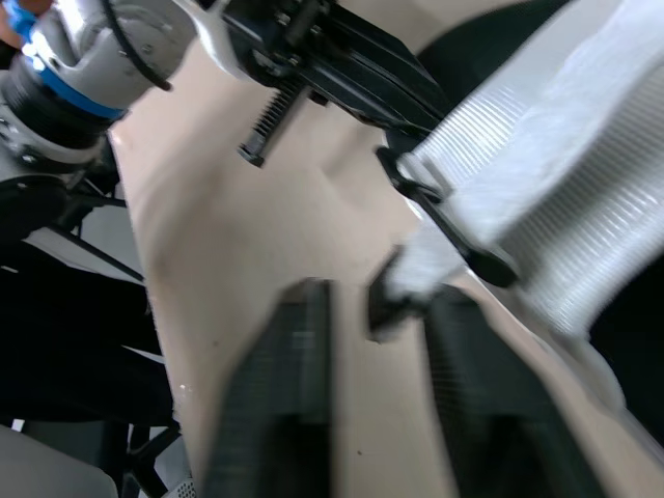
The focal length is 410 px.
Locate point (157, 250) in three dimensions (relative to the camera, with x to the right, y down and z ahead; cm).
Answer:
(-13.1, 0.0, 30.0)

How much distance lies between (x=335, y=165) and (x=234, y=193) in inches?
3.16

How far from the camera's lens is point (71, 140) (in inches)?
9.45

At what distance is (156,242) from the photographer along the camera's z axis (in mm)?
306

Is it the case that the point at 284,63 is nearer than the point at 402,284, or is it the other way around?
the point at 402,284

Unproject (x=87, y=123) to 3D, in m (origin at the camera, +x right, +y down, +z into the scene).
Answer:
(-0.144, -0.074, 0.236)

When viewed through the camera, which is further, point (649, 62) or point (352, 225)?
point (352, 225)

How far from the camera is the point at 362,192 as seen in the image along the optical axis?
0.204 meters

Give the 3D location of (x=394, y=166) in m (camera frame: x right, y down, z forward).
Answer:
(0.018, -0.024, 0.117)

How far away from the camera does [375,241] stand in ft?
0.619

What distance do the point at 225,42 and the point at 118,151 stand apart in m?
0.300

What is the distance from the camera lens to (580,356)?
0.080m

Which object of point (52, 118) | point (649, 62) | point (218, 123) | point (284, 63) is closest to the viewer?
point (649, 62)

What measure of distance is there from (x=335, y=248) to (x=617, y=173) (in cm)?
13.5

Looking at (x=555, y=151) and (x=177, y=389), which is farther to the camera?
(x=177, y=389)

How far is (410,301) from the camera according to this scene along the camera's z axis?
85 mm

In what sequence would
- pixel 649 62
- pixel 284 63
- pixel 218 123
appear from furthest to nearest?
1. pixel 218 123
2. pixel 284 63
3. pixel 649 62

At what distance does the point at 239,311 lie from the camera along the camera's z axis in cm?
22.4

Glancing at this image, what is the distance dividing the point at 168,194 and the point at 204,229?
7.2 cm

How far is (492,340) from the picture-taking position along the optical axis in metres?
0.073

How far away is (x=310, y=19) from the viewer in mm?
154

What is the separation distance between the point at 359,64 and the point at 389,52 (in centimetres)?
1.2

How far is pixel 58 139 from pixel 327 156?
159mm
